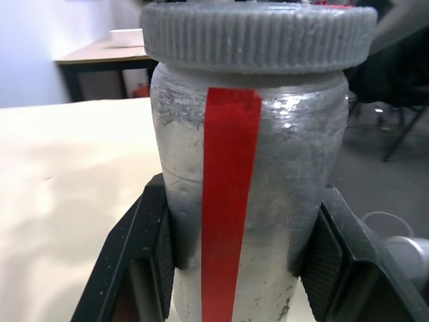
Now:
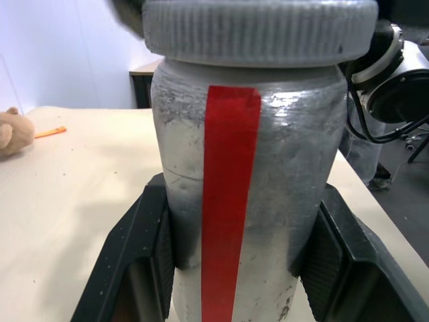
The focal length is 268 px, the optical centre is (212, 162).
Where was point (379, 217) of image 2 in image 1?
hidden
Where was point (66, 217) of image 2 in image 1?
out of view
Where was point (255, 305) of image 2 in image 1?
moved
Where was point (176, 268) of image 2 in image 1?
on the gripper
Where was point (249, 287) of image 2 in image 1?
moved
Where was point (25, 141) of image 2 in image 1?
out of view
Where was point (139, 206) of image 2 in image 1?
on the gripper
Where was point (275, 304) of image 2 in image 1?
on the gripper
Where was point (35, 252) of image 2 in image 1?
out of view
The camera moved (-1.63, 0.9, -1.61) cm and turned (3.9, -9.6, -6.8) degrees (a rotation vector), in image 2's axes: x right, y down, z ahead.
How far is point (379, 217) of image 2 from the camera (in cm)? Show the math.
Same point in image 1: hidden, so can't triangulate
Estimated depth ≈ 33.3 cm
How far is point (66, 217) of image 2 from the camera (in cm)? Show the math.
Same point in image 1: out of view, so can't triangulate
Estimated depth ≈ 35.5 cm
